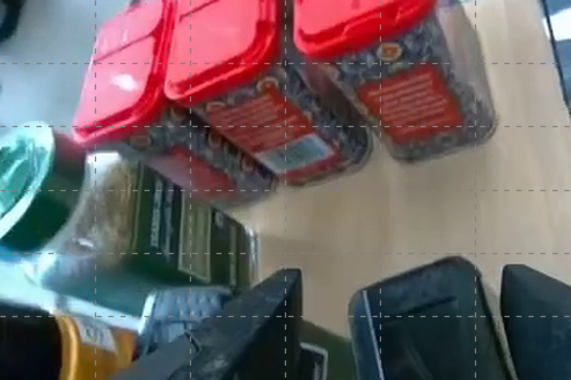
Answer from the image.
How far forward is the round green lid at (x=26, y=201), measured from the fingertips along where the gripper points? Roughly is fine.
47 millimeters

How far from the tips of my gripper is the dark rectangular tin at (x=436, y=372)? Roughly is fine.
18 millimeters

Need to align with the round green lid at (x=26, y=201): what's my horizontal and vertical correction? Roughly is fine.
left: 107 millimeters and up: 2 millimeters

